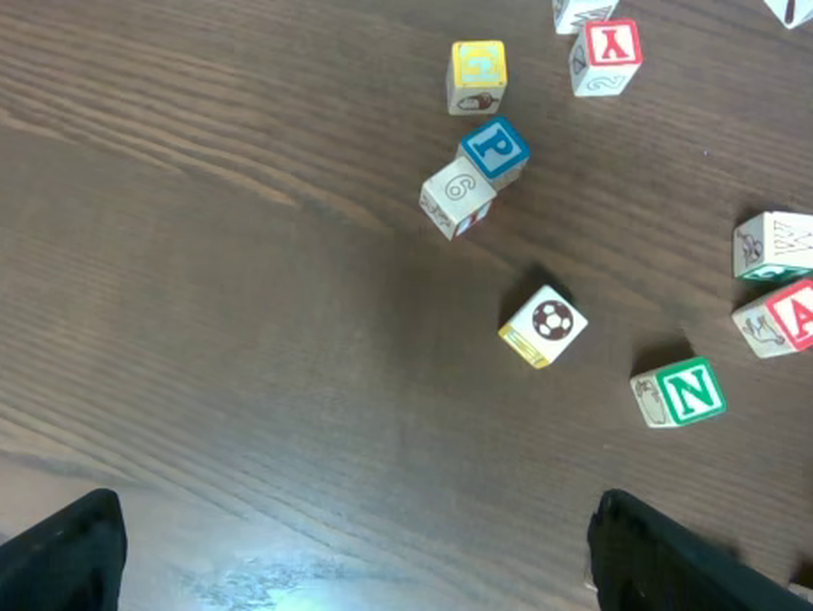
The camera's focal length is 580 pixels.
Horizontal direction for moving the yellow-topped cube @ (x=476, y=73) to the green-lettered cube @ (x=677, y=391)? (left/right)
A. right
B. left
A. right

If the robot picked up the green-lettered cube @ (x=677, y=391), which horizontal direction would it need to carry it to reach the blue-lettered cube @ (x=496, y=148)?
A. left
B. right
A. left

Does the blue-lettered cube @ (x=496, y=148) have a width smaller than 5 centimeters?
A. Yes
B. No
A. Yes

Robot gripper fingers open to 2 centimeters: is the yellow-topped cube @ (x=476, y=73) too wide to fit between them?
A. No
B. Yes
B. Yes

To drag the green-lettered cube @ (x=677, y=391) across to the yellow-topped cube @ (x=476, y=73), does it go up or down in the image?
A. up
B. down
A. up

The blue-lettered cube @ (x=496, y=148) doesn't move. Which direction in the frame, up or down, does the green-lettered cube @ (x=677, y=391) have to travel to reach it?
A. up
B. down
A. up

